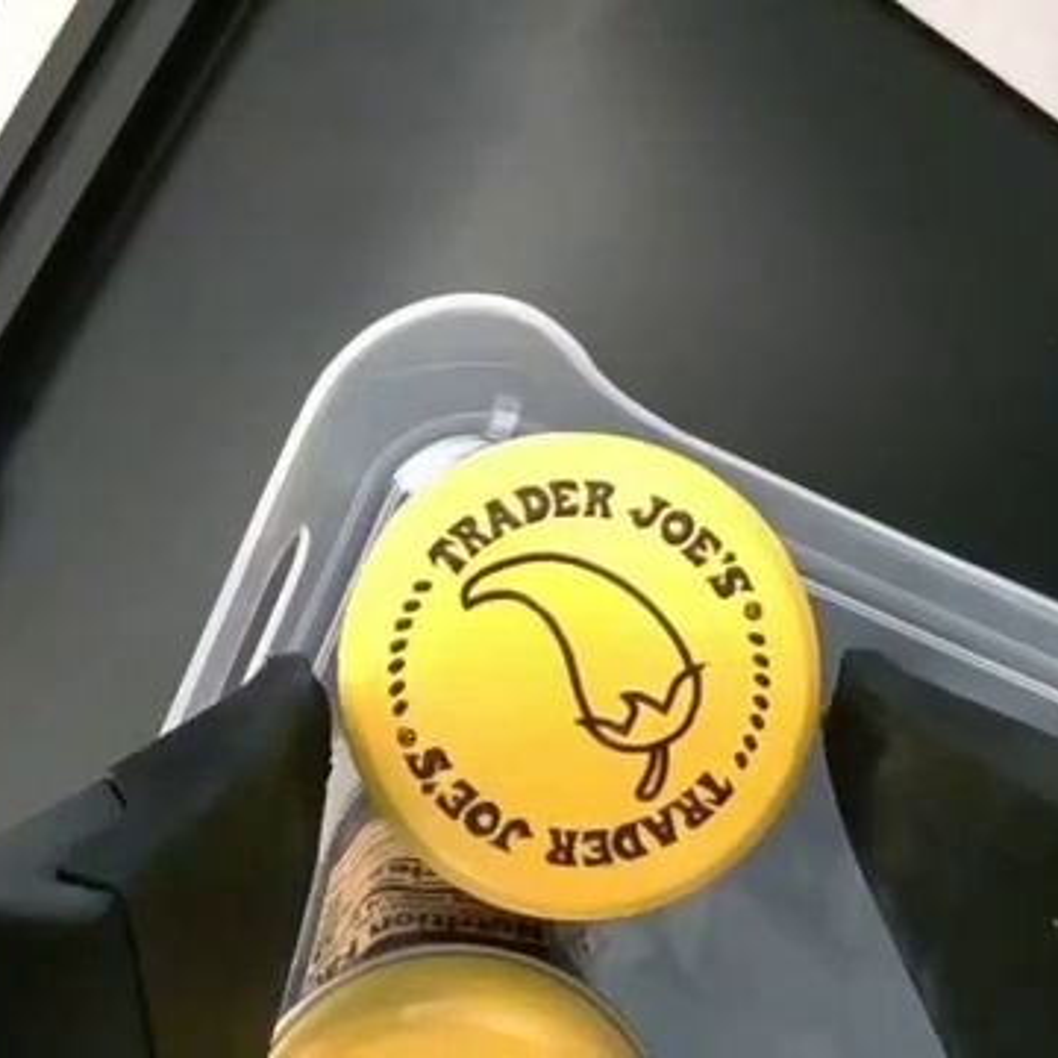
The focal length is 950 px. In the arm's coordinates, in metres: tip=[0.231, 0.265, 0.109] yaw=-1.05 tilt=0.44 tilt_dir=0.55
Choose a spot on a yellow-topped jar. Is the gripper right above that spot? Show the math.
Yellow-topped jar: at (574, 715)
Spot straight below the gripper: (576, 703)
Gap right in the image: about -0.001 m
Gap up in the image: about 0.000 m
Image right, in the arm's axes = (cos(yaw), sin(yaw)) = (cos(-1.05), sin(-1.05)) = (0.498, -0.867)
Image up, in the arm's axes = (-sin(yaw), cos(yaw)) = (0.867, 0.498)
Move = gap right * image right + gap up * image up = -0.001 * (0.498, -0.867) + 0.000 * (0.867, 0.498) = (0.000, 0.001) m
Goal = tip + move = (0.231, 0.265) + (0.000, 0.001) = (0.231, 0.266) m
Distance to move = sqrt(0.000^2 + 0.001^2) = 0.001 m
Lined up (within 0.02 m)? 0.001 < 0.02, so yes
